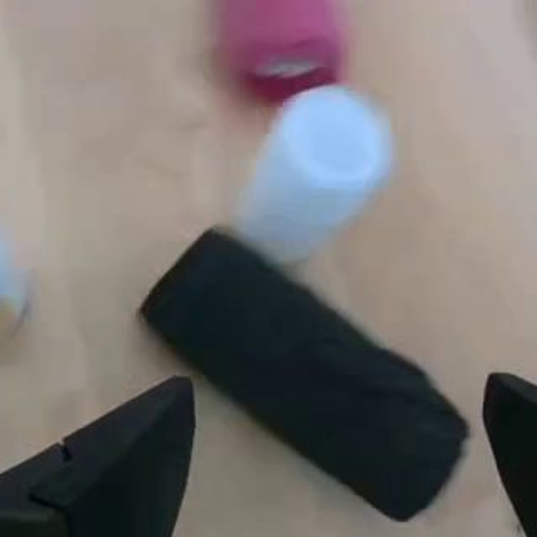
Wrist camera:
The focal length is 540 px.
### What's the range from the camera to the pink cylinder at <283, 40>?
172 mm

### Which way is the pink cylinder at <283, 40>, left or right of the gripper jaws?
Left

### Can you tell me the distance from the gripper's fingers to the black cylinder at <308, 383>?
47 mm

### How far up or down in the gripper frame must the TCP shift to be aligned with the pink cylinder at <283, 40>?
Up 75 mm

